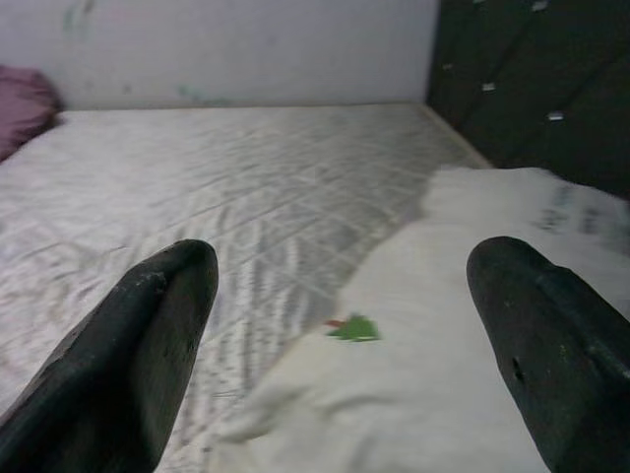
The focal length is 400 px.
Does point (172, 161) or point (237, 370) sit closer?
point (237, 370)

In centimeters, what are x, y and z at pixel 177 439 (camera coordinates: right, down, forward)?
(-14.8, 21.4, 42.1)

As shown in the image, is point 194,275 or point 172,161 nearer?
point 194,275

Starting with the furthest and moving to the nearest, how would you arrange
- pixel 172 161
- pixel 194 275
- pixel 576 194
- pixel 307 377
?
pixel 172 161 > pixel 576 194 > pixel 307 377 > pixel 194 275

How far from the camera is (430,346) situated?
342 millimetres

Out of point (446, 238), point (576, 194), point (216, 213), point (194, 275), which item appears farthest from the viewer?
point (216, 213)

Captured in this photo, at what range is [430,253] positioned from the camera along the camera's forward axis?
0.437 meters

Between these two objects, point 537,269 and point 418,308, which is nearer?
point 537,269

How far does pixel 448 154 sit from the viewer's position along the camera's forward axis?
103.6 centimetres

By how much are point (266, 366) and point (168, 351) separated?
45.2 centimetres

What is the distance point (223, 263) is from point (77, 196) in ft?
1.400

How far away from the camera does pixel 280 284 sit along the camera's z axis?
0.626 metres

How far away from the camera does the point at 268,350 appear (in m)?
0.520

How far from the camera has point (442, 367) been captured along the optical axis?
0.327m

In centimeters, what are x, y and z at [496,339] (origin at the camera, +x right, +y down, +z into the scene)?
(4.0, 2.3, 9.0)

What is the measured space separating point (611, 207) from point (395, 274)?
0.340 m

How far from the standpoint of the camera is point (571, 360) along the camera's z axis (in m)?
0.063

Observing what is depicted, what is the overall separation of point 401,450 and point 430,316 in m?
0.116

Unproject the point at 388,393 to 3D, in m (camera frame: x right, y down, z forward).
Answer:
(0.057, 0.127, 0.325)

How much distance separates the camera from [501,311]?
0.086m

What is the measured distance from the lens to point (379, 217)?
790 mm

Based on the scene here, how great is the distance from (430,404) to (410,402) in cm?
1.5

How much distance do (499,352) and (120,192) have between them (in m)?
0.913
